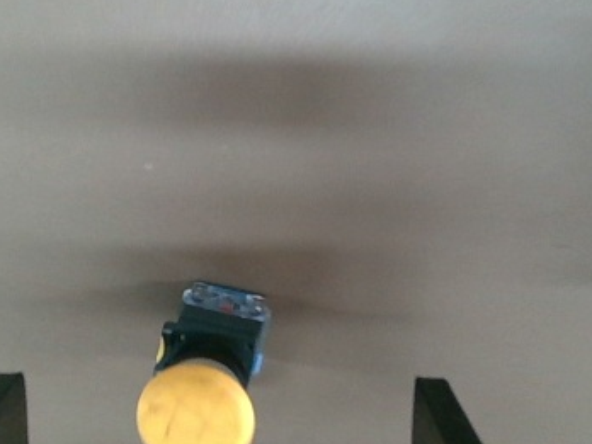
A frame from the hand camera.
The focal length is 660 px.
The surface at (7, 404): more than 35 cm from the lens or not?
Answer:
no
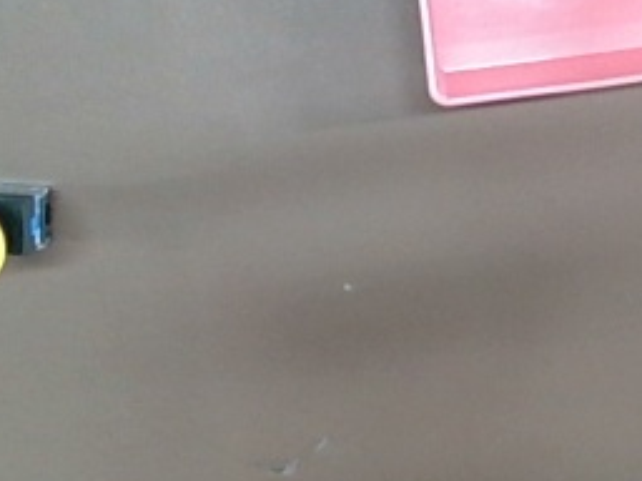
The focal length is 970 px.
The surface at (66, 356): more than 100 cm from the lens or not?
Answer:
no
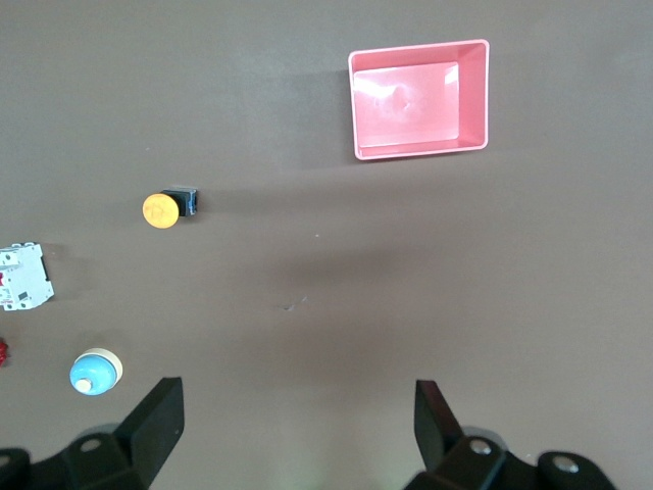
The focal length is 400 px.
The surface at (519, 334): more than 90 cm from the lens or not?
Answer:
no
